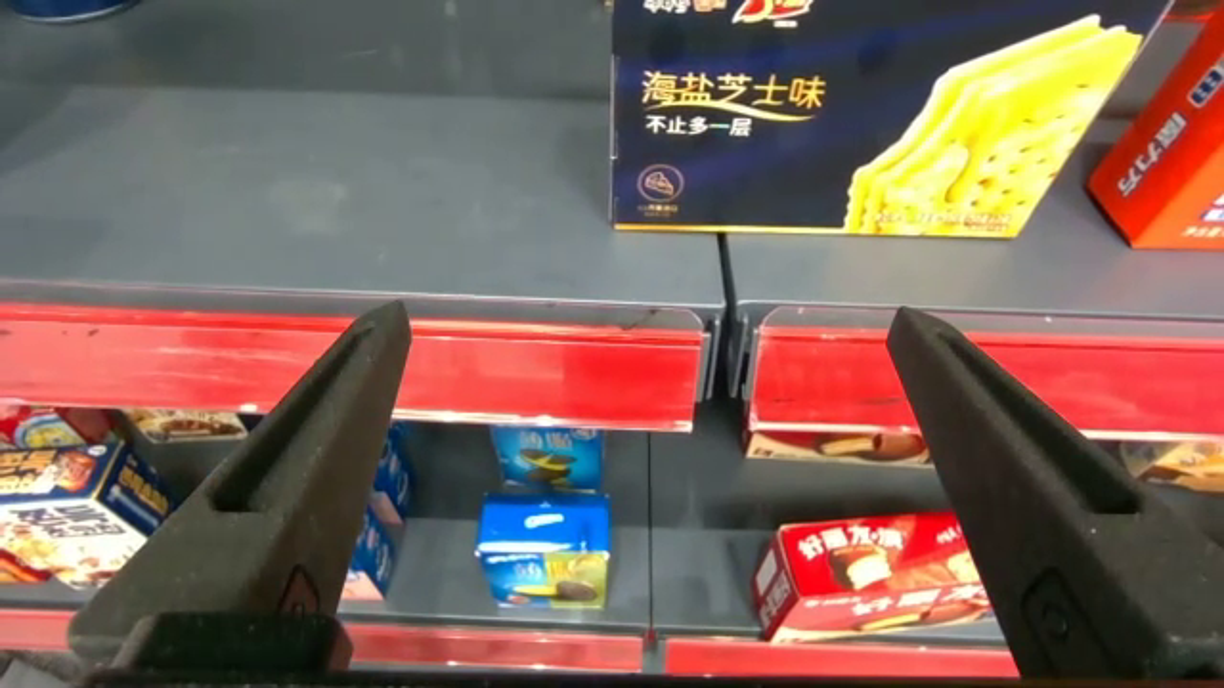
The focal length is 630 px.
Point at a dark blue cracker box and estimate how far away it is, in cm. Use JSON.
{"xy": [880, 115], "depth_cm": 20.9}
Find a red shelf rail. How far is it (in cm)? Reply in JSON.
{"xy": [555, 364], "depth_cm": 22.7}
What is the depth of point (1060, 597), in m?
0.077
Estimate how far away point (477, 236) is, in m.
0.249
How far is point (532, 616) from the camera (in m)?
0.529
